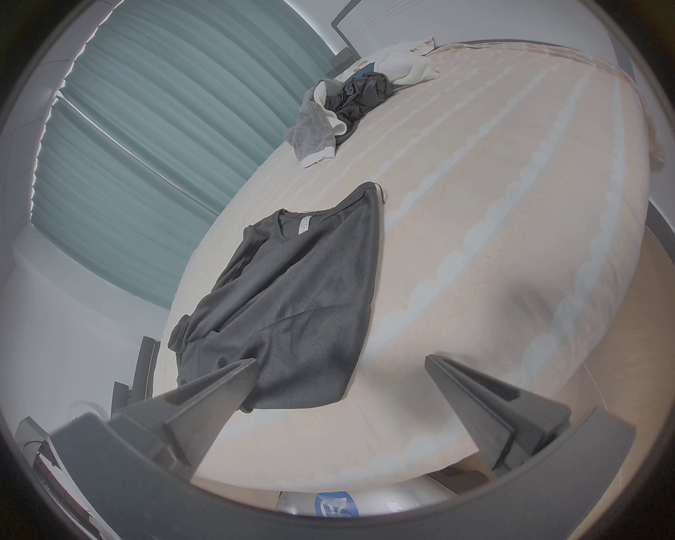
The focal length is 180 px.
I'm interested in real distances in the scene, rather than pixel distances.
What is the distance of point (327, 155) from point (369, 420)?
41.2 cm

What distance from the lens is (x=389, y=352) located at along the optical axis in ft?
0.376

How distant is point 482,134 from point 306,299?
26.7cm

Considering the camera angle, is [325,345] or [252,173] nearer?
[325,345]

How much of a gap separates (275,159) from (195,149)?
0.991 meters

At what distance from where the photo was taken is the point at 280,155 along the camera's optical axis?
74.9cm

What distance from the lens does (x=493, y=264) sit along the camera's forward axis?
9.6 cm

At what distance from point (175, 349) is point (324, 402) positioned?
18.26 inches

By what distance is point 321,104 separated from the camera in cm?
30.6

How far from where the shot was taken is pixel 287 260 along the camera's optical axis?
0.226 meters

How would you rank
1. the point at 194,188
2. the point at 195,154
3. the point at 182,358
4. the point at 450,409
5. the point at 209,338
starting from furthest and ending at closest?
the point at 194,188 → the point at 195,154 → the point at 182,358 → the point at 209,338 → the point at 450,409

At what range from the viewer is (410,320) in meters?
0.116

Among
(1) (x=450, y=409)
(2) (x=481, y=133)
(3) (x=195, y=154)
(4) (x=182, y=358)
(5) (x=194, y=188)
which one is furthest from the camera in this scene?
(5) (x=194, y=188)

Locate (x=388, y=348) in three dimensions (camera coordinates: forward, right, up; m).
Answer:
(0.116, 0.036, -0.053)

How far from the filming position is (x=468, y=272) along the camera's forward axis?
0.344 feet

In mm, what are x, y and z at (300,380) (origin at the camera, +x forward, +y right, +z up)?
(136, -30, -92)

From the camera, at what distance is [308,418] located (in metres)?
0.122

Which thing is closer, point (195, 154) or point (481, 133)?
point (481, 133)

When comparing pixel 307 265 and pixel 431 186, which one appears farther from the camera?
pixel 307 265

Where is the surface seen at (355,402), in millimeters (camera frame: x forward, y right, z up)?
(110, 13, -92)

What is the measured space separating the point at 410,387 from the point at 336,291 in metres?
0.096

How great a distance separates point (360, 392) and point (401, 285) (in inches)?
3.25

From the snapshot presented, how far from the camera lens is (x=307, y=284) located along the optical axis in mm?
186
